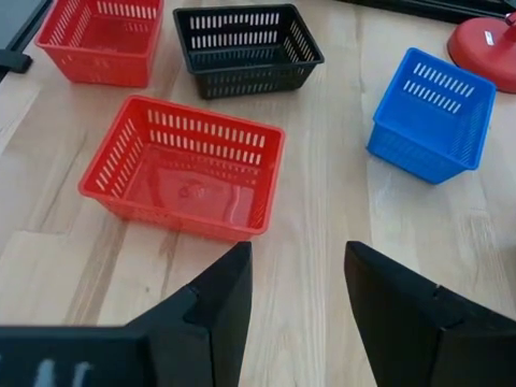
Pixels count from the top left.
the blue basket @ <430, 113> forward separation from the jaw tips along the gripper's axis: 367 mm
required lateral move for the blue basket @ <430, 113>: right
